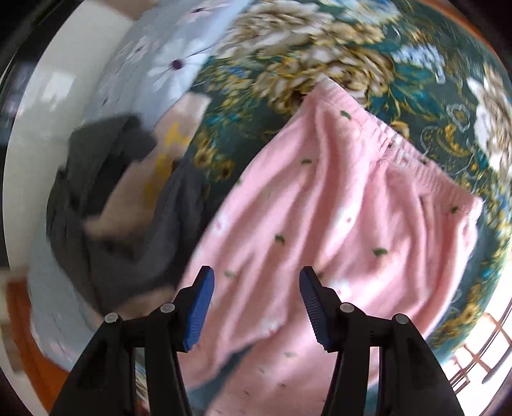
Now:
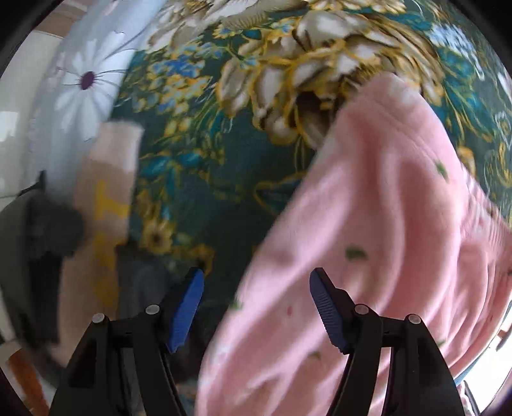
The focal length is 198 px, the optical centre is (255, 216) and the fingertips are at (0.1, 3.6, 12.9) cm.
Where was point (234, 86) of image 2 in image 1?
[263, 86]
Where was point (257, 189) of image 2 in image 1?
[264, 133]
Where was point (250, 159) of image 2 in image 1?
[263, 120]
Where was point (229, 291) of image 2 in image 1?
[237, 177]
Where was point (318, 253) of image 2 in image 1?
[287, 159]
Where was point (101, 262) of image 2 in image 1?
[158, 172]
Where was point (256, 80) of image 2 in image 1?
[274, 84]
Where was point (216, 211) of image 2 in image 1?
[241, 143]
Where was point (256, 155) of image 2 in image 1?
[266, 118]
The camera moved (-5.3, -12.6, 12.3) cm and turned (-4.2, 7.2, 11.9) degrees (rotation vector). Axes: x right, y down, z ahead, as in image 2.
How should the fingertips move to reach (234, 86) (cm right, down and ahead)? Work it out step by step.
In image 1: (263, 86)
Lens distortion: too large to triangulate
Depth by eye ≈ 14.9 cm
Right of the camera ≈ -1.9 cm
Down from the camera ≈ -11.7 cm
Offset = (right, down, depth) - fingertips = (-1.9, -11.7, 14.9) - (0.1, 3.6, 12.9) = (-2.0, -15.3, 2.0) cm
Would the fingertips close on that exact spot? no
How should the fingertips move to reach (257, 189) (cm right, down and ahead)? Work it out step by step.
In image 1: (264, 133)
Lens distortion: too large to triangulate
Depth by eye ≈ 15.8 cm
Right of the camera = (x - centre x) · depth / focal length = (257 - 255) · 15.8 / 198 = 0.2 cm
Down from the camera = (y - centre y) · depth / focal length = (189 - 216) · 15.8 / 198 = -2.2 cm
Offset = (right, down, depth) - fingertips = (0.2, -2.2, 15.8) - (0.1, 3.6, 12.9) = (0.1, -5.8, 2.9) cm
Would the fingertips close on that exact spot? no
